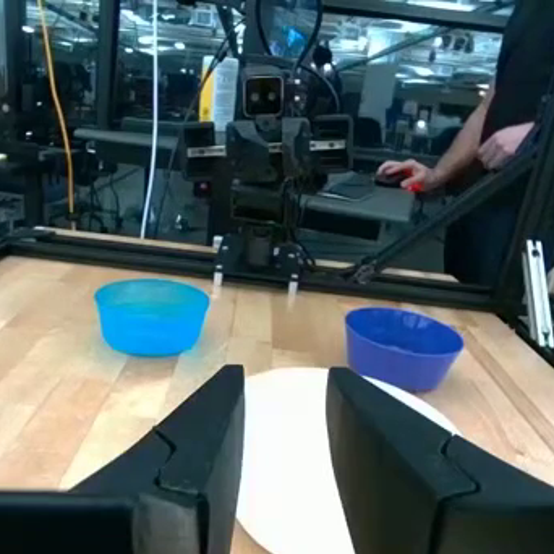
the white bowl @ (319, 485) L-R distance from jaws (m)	right 0.047
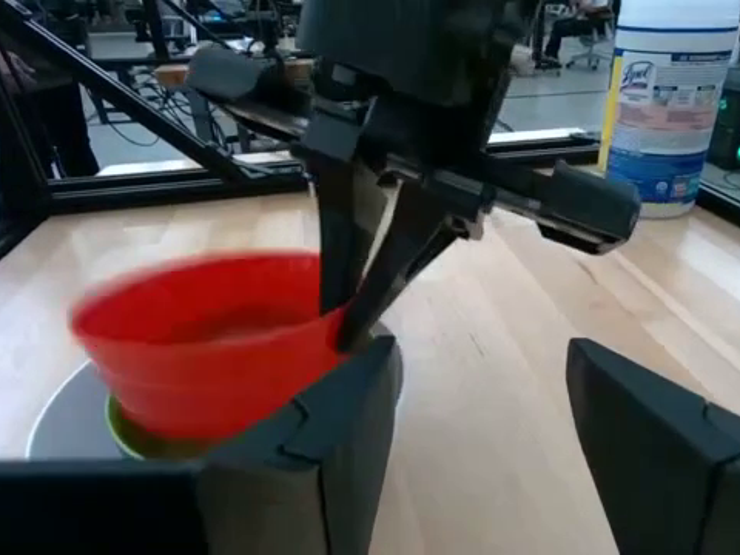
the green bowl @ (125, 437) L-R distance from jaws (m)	left 0.134
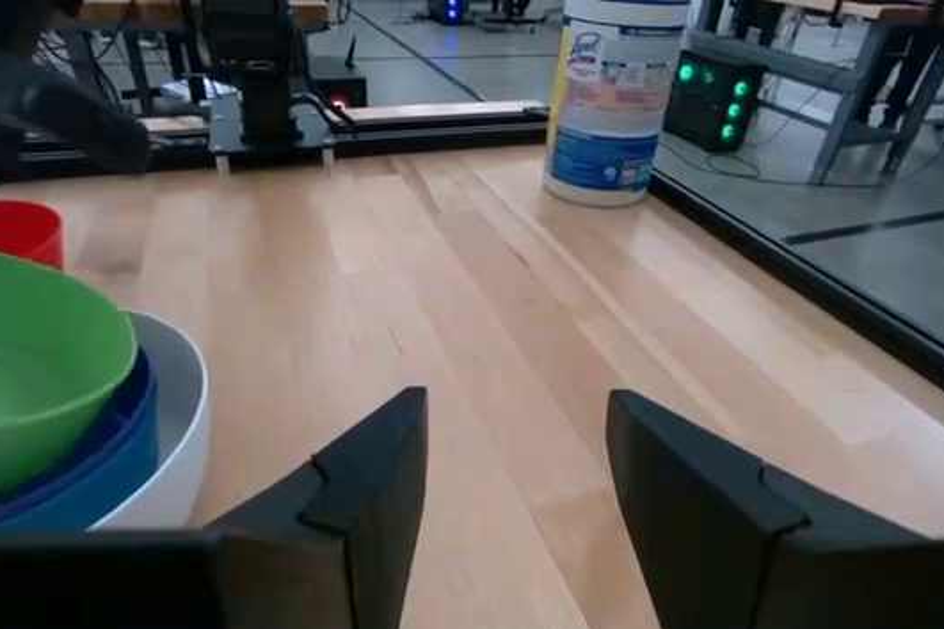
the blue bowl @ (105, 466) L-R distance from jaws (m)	left 0.140
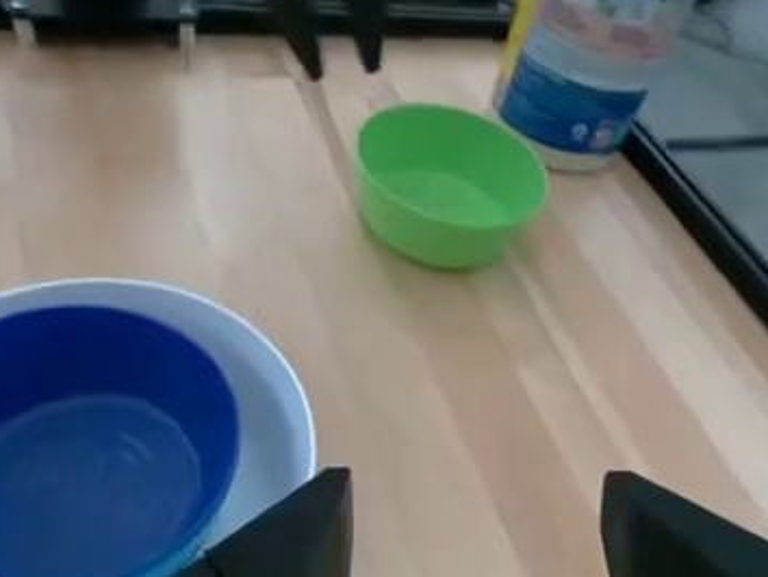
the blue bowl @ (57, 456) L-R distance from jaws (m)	left 0.162
